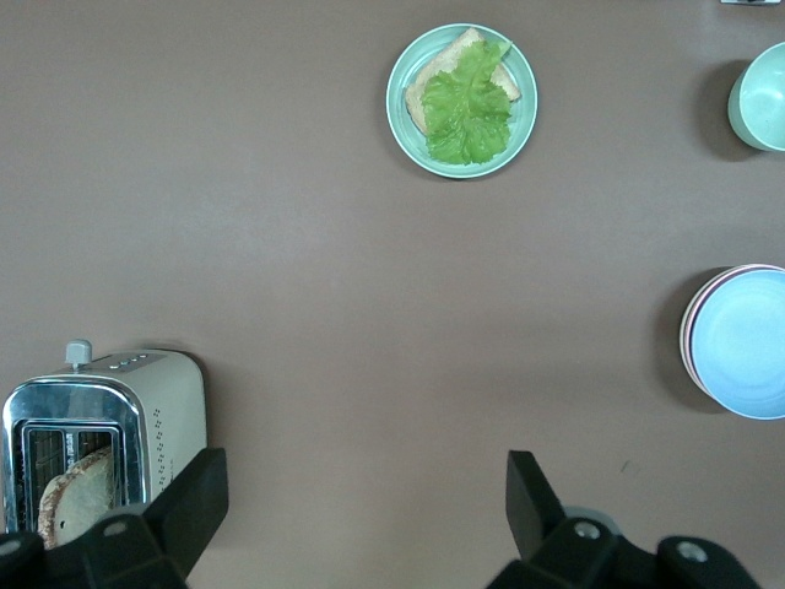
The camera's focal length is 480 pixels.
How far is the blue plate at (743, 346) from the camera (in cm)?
64.9
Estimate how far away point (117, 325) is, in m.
0.659
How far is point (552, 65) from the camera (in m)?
0.641
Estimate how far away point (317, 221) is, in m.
0.652
